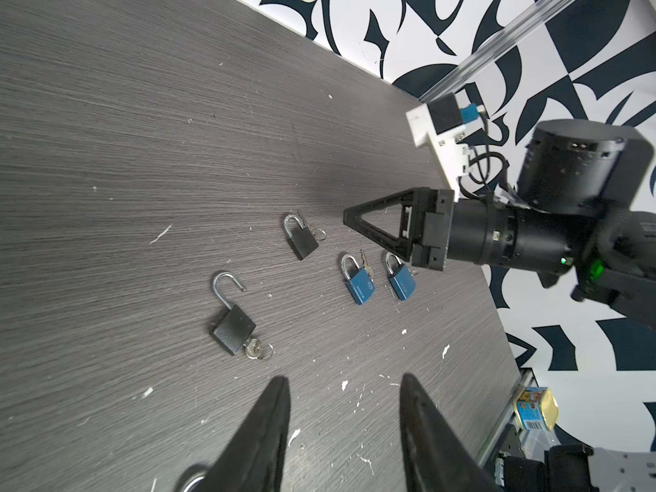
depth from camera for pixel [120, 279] 22.4 centimeters, roughly.
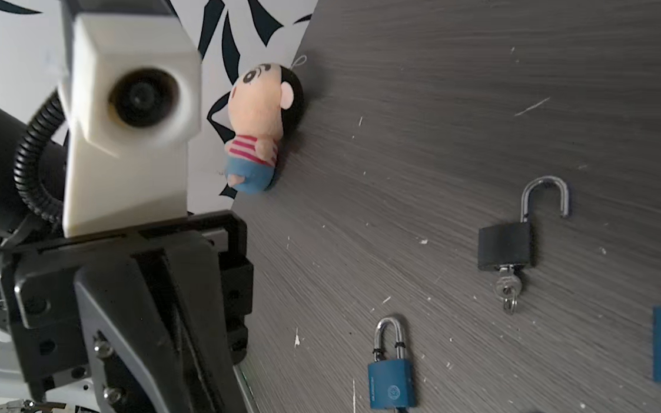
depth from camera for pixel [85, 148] 11.6 centimeters, roughly.
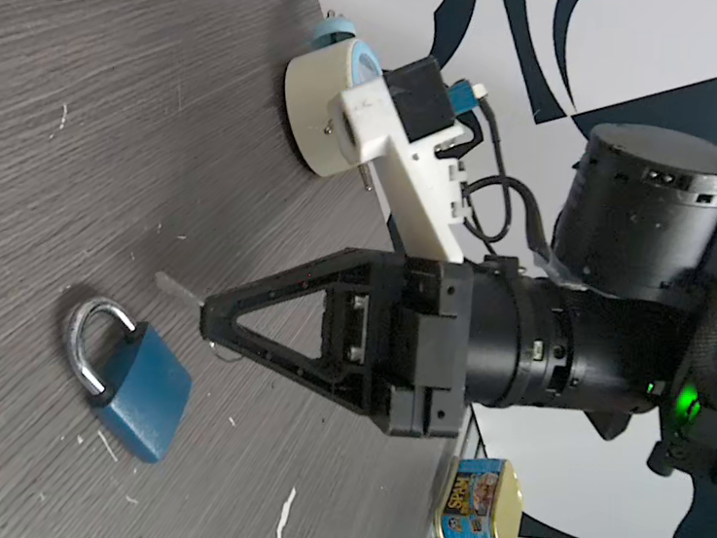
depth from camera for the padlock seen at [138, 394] 26.6 centimeters, roughly.
